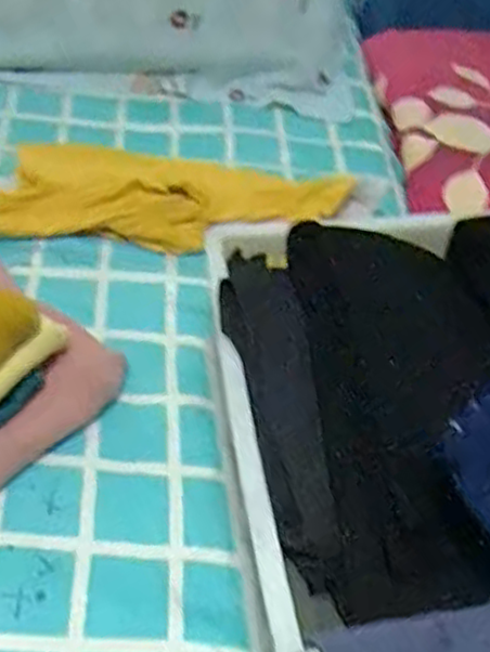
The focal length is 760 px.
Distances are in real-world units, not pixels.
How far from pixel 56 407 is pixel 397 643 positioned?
0.368m

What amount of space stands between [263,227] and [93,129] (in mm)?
424

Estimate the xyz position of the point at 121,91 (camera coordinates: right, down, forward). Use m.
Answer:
(-0.181, -0.344, 1.086)

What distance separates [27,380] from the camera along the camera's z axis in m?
0.676

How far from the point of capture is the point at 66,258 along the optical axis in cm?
84.9

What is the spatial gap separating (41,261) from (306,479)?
442 mm

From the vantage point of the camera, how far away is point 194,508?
0.675 meters

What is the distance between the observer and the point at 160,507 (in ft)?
2.197

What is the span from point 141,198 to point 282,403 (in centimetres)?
40.5

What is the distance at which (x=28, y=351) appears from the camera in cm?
67.4

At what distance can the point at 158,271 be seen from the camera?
0.851 metres

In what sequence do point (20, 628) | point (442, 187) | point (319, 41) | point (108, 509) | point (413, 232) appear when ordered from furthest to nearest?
1. point (319, 41)
2. point (442, 187)
3. point (413, 232)
4. point (108, 509)
5. point (20, 628)

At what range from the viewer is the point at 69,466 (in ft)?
2.237

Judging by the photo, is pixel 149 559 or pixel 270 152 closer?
pixel 149 559

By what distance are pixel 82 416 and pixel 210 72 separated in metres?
0.596

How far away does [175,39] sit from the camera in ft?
3.479

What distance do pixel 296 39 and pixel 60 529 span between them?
0.759 meters

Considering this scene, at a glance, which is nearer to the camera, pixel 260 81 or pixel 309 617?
pixel 309 617

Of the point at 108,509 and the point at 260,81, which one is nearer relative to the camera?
the point at 108,509

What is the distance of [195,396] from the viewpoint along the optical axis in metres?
0.762

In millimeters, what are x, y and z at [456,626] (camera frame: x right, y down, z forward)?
(131, 186, 483)

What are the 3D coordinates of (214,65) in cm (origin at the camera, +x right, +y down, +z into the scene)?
(-4.5, -38.0, 108.1)

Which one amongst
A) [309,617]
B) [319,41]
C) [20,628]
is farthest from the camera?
[319,41]
